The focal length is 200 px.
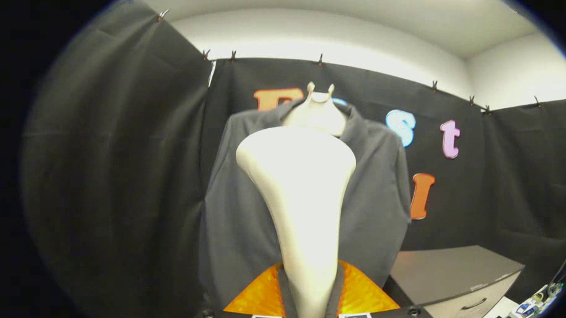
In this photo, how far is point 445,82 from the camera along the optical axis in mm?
1042

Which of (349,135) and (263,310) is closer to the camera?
(263,310)

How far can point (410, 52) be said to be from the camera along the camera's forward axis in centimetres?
111.2

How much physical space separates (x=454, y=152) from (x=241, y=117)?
1287 mm

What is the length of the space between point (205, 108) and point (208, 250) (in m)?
1.020

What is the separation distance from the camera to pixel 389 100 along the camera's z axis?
1.027 metres

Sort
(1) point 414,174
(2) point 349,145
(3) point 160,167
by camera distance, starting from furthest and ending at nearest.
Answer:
(1) point 414,174 → (3) point 160,167 → (2) point 349,145

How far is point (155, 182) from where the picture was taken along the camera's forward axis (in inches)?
30.55

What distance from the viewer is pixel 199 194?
1.106 meters

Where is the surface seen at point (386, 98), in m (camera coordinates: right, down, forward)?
(0.605, -0.439, 1.031)

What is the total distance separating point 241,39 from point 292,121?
1.361 m

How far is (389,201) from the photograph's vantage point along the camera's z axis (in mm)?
368

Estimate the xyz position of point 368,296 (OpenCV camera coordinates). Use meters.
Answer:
(0.041, 0.082, 0.072)

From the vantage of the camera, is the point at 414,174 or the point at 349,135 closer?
the point at 349,135

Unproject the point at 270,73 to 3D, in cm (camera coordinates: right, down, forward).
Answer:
(-10.0, -62.1, 114.1)

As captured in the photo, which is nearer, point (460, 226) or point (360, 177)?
point (360, 177)

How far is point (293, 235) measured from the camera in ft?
0.368

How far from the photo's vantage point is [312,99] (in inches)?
16.79

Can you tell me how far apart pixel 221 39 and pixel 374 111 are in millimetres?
1377

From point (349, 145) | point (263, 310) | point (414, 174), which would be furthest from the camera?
point (414, 174)

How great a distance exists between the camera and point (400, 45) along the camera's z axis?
3.703 ft

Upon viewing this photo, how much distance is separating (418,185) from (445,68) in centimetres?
124.2

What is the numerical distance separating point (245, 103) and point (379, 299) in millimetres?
1206
